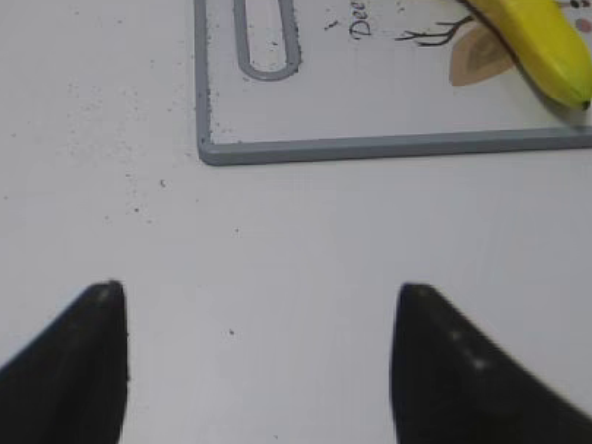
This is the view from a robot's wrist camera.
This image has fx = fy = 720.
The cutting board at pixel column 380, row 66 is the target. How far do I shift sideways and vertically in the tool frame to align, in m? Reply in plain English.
The in-plane displacement from the gripper axis to the cutting board at pixel column 380, row 66 amounts to 0.081 meters to the right and 0.038 meters down.

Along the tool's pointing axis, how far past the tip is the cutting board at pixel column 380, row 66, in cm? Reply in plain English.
The fingertips would come level with the cutting board at pixel column 380, row 66 after a forward move of 34.2 centimeters.

